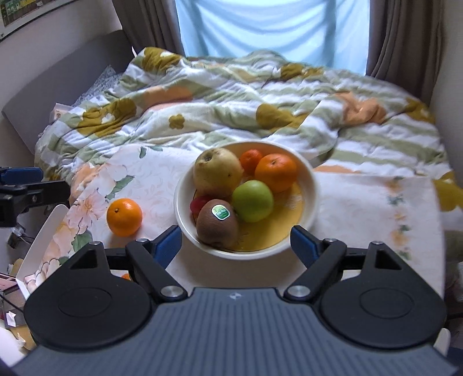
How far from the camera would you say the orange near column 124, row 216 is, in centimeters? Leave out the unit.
27.3
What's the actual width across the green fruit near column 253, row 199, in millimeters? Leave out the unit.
49
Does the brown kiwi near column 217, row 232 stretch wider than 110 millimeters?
no
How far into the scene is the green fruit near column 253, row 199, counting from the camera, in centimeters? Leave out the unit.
25.3
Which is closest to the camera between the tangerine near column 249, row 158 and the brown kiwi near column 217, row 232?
brown kiwi
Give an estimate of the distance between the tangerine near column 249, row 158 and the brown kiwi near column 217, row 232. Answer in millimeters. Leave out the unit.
131
